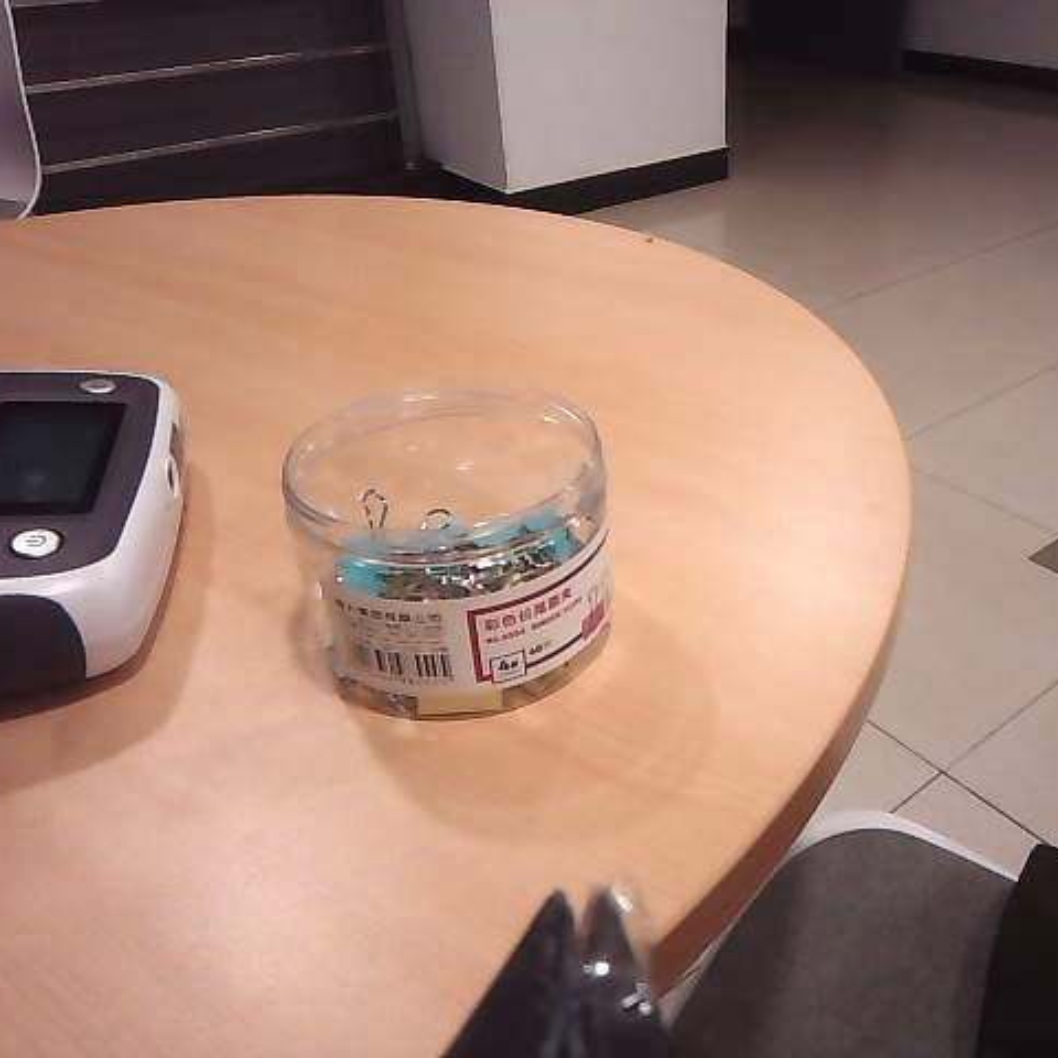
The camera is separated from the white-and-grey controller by 314mm.
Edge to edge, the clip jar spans 91mm.
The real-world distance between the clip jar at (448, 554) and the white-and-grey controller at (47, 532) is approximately 136mm.
